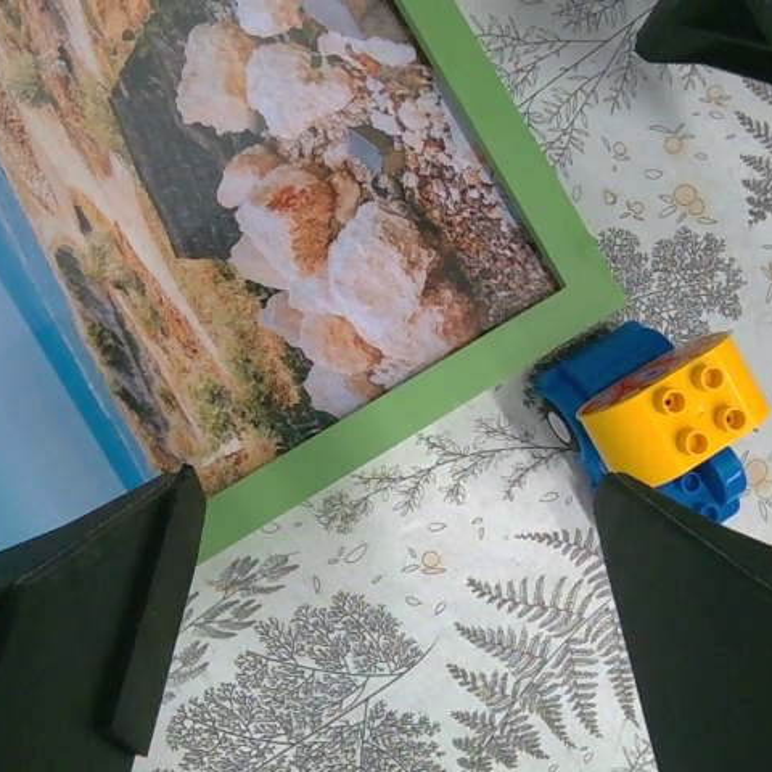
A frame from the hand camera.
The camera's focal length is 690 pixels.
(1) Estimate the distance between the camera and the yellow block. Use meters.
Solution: 0.238 m
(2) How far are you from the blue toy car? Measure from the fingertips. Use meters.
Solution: 0.191 m
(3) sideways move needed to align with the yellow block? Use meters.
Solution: 0.098 m to the right
